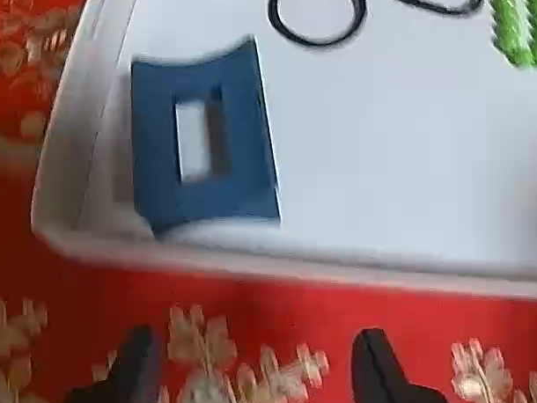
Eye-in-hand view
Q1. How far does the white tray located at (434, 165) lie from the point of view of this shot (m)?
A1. 0.209m

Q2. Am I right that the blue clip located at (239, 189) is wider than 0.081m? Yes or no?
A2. No

